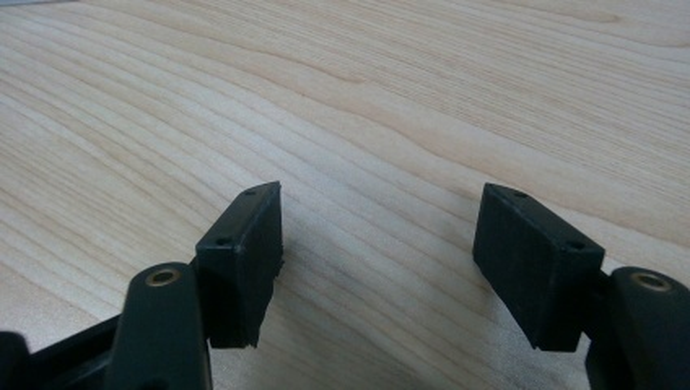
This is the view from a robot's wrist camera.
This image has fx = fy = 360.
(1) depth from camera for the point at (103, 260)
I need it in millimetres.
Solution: approx. 107 mm
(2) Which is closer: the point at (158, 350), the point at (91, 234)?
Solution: the point at (158, 350)
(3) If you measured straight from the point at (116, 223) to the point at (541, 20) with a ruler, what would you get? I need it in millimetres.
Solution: approx. 198 mm
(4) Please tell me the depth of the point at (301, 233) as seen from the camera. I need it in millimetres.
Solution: approx. 112 mm
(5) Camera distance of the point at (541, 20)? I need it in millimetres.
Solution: approx. 167 mm
